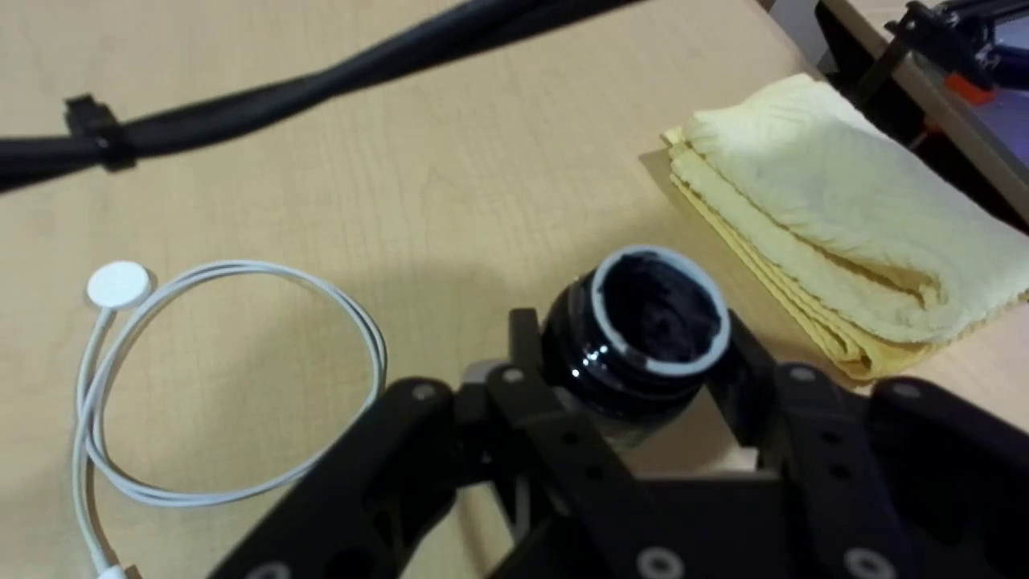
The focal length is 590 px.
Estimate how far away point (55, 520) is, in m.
0.25
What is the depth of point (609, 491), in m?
0.08
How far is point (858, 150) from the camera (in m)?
0.40
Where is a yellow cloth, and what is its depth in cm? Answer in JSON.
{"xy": [880, 256], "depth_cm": 33.7}
